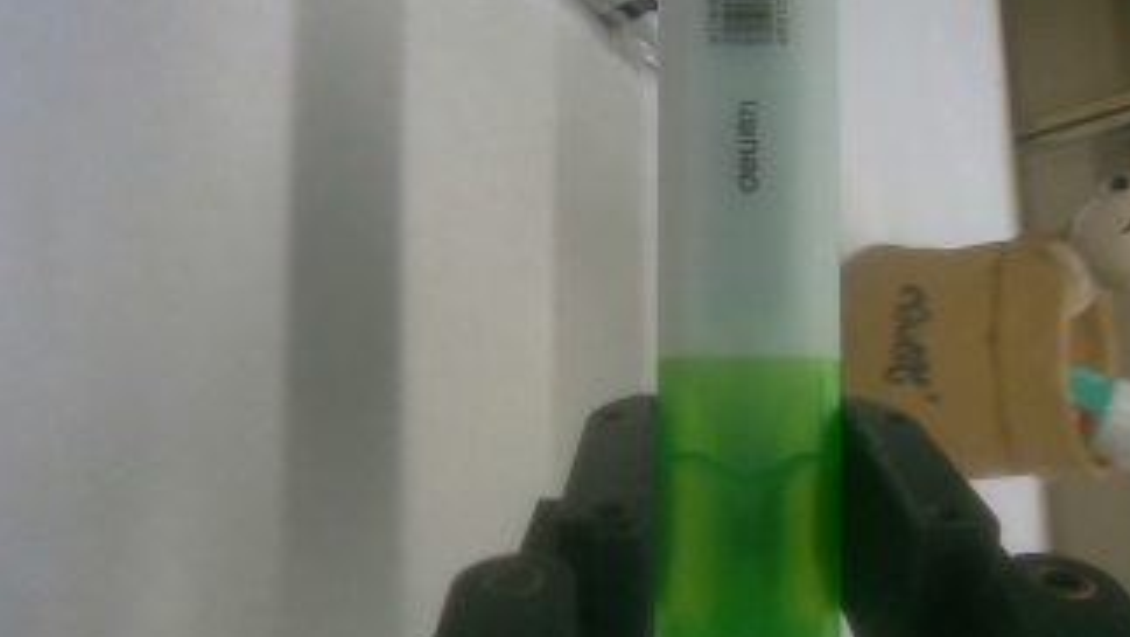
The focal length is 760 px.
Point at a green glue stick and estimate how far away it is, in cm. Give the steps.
Pixel: (746, 43)
Opposite edges: (659, 328), (837, 328)
Apparent size = 837 - 659 = 178 px
Real size: about 2.0 cm
Distance from the camera = focal length * real size / apparent size = 760 * 2.0 / 178 = 8.5 cm
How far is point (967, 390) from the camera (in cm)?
22.4
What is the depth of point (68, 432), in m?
0.101
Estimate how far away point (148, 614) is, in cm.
10.6
